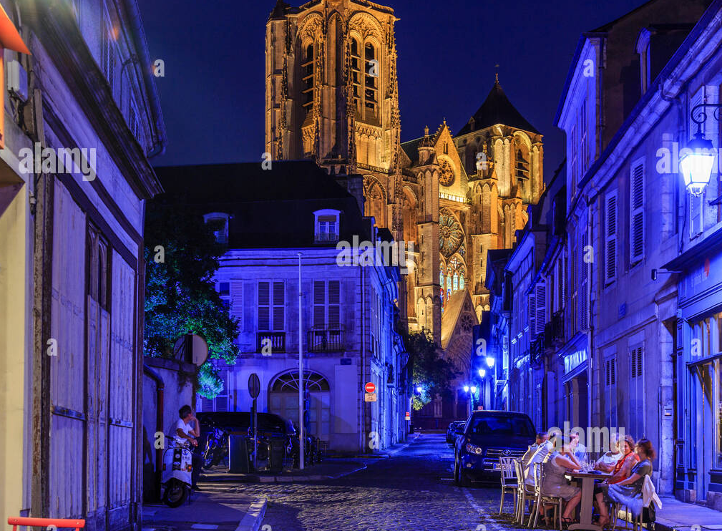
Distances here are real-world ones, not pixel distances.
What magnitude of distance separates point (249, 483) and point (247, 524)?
10.2 m

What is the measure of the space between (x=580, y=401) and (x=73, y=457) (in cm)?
2342

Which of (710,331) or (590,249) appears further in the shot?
(590,249)

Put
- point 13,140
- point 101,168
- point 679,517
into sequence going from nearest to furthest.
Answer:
point 13,140
point 101,168
point 679,517

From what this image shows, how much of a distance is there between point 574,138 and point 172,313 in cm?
1331

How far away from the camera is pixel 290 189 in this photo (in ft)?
161

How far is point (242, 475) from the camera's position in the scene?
24498 mm

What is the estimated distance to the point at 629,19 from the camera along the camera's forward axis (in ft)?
80.4

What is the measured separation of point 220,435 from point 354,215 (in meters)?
19.9

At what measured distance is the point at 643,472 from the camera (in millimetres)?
12852

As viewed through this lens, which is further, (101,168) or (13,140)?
(101,168)

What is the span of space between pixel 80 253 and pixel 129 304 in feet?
10.3

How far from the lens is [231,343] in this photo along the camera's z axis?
3586 centimetres

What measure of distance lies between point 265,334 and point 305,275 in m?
3.08

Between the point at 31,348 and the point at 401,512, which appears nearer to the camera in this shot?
the point at 31,348

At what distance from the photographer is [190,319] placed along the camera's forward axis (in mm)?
32577

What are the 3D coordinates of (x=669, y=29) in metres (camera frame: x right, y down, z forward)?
(6.38, -4.87, 21.37)

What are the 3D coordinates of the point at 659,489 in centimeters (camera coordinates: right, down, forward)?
(546, 409, 1873)

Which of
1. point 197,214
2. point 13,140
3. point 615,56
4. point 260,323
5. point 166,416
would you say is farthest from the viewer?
point 260,323

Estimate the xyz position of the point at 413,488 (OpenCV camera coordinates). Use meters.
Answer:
(1.08, 4.55, 20.95)

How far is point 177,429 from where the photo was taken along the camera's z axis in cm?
1602

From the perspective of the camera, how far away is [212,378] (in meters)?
35.1

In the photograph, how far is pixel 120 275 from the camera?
37.6 feet
